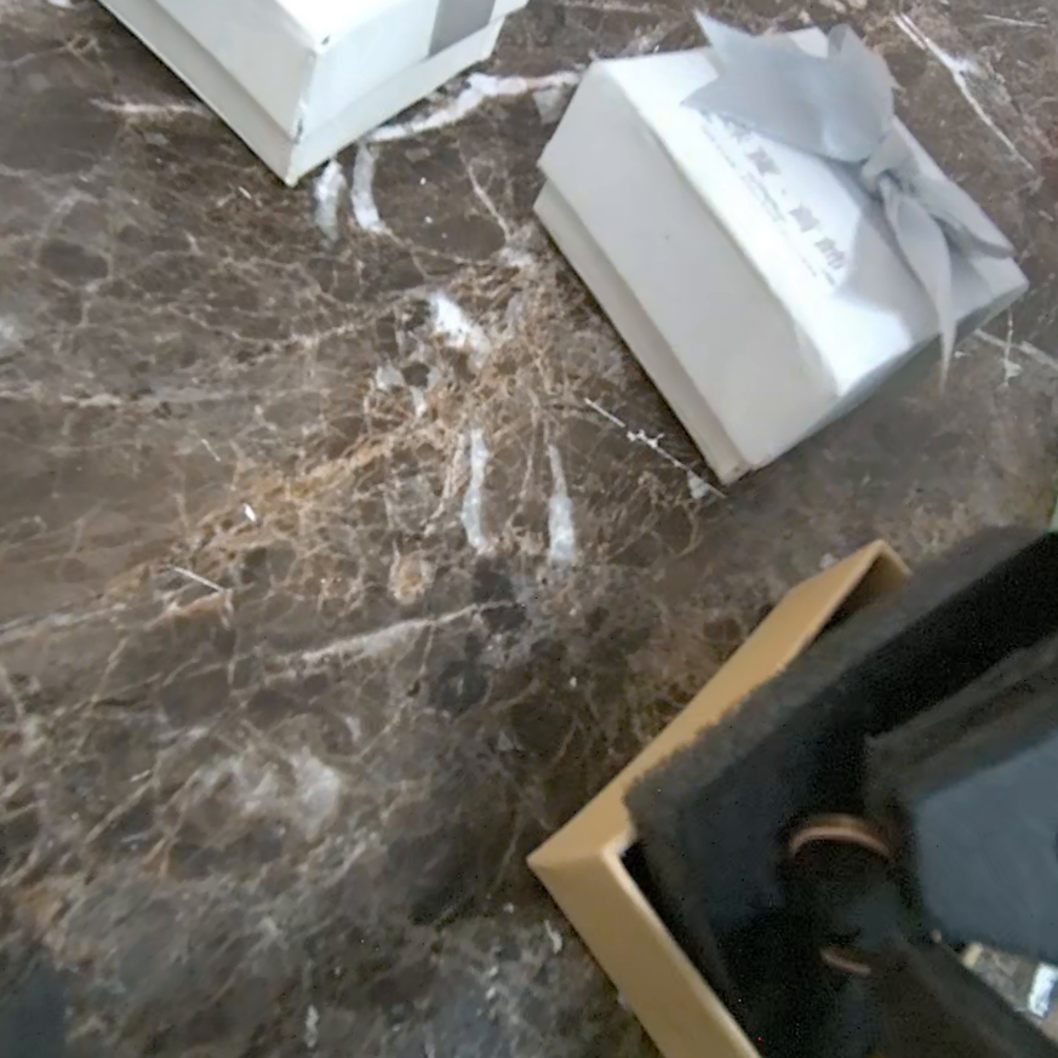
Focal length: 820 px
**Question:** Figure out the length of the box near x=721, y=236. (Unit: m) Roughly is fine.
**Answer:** About 0.07 meters

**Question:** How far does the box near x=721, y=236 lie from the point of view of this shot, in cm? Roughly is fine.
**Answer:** About 14 centimeters

